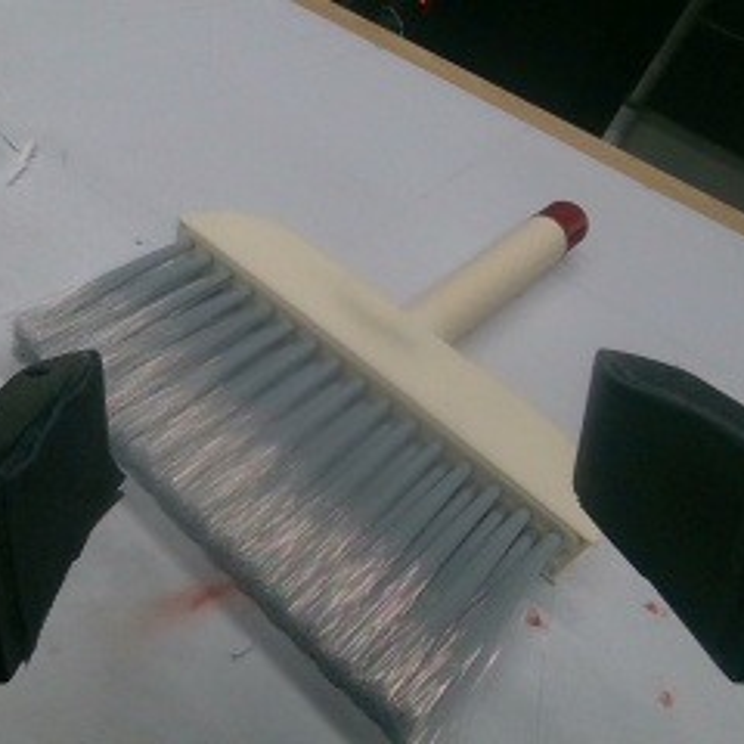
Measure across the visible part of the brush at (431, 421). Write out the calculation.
Physical size ≈ 15.3 cm
Opposite edges: (229, 211), (566, 561)
Size in pixels = √((566 − 229)² + (561 − 211)²) = 486 px
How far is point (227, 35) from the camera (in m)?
0.41
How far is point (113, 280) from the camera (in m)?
0.21
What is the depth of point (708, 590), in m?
0.08
